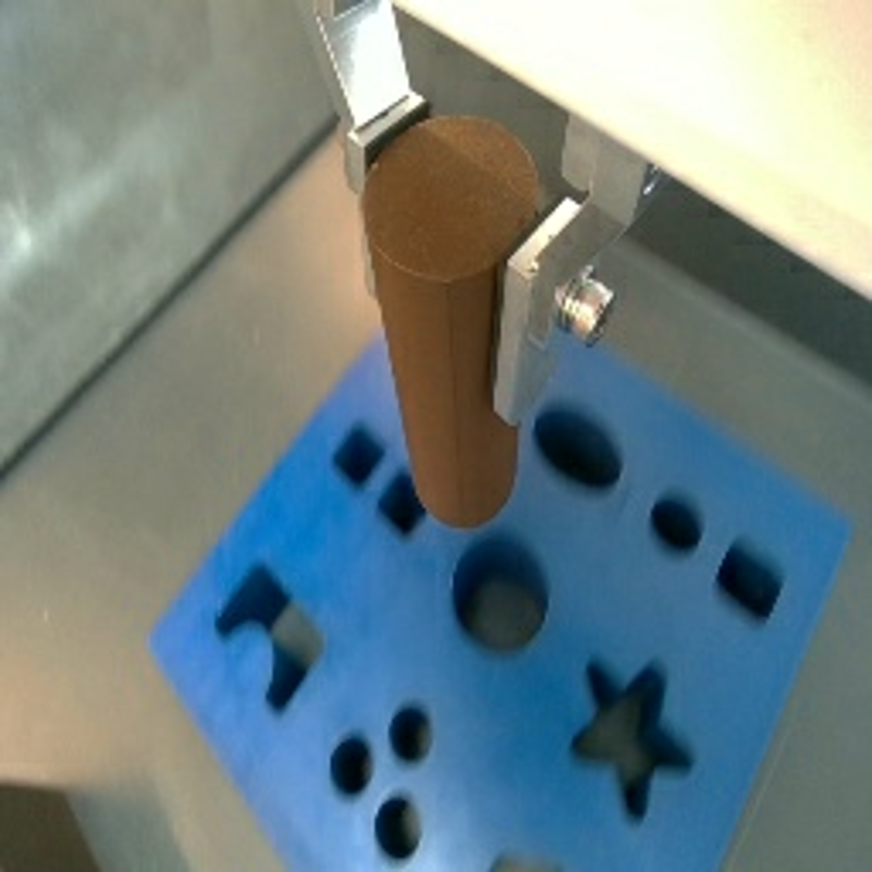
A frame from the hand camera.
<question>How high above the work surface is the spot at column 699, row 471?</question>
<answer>Its height is 5.0 centimetres.</answer>
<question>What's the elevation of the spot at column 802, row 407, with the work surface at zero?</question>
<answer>It's 0.0 centimetres up.</answer>
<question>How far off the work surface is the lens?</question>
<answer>The camera is at 28.6 centimetres.</answer>
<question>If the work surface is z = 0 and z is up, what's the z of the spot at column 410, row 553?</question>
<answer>It's 5.0 centimetres up.</answer>
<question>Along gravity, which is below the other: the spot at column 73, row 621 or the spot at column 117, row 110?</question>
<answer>The spot at column 73, row 621 is lower.</answer>
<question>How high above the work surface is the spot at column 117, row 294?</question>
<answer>Its height is 1.8 centimetres.</answer>
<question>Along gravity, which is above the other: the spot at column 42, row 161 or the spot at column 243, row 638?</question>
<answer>It's the spot at column 42, row 161.</answer>
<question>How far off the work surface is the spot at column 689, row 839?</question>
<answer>Its height is 5.0 centimetres.</answer>
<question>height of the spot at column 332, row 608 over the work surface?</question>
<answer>It's 5.0 centimetres up.</answer>
